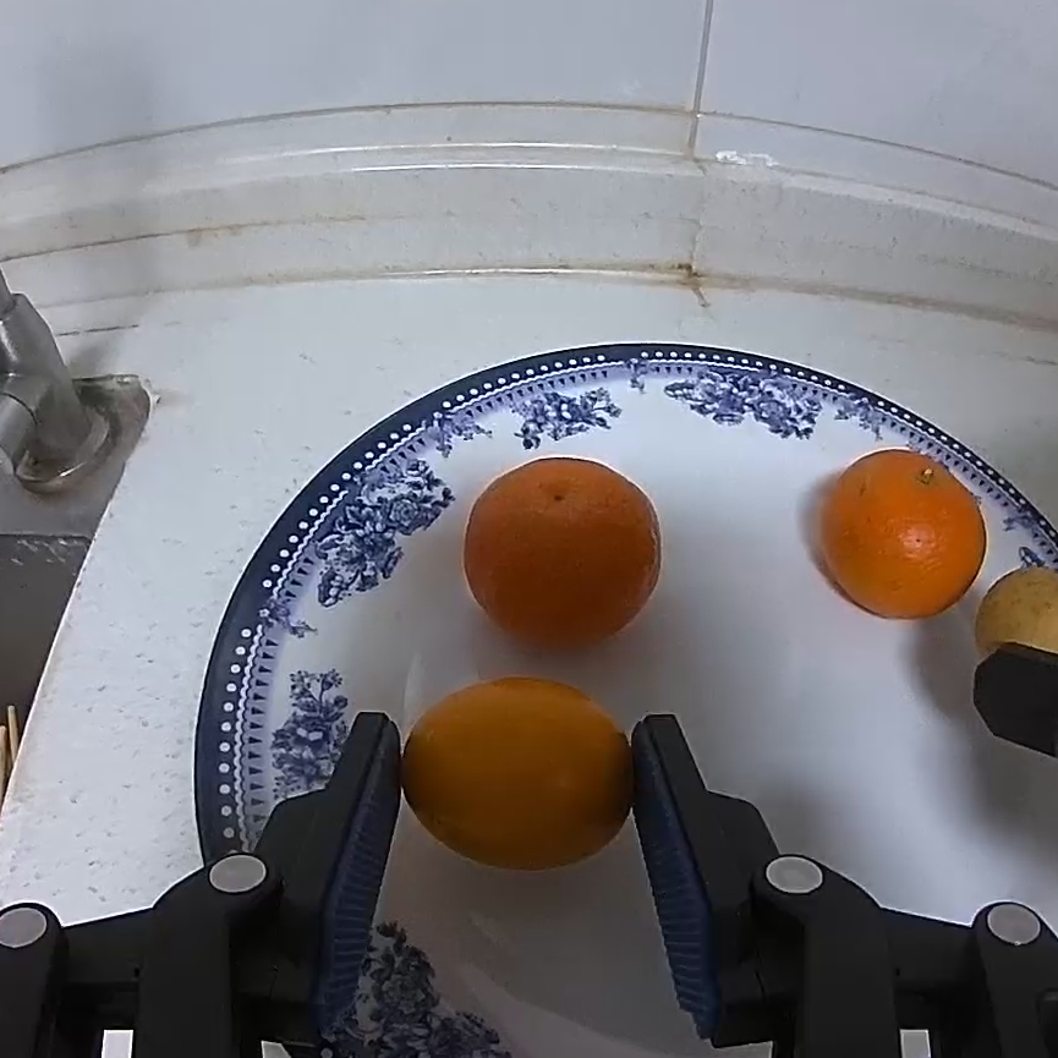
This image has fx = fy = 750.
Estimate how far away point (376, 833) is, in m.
0.097
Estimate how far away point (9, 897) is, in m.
0.121
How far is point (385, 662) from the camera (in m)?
0.154
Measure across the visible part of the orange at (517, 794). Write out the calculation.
Real size: about 3.1 cm
Edges: (517, 676), (517, 870)
Size in the image = 870 - 676 = 194 px
